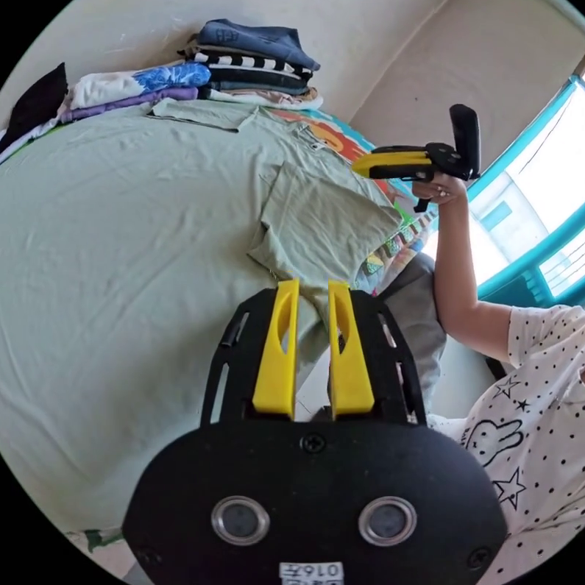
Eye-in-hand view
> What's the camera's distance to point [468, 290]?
35.5 cm.
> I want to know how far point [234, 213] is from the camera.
28.1 cm.
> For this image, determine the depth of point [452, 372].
146.3 cm.
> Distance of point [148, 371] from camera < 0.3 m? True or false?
True.
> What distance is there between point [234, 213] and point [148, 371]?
22.4 cm.
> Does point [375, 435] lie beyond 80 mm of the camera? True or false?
False.
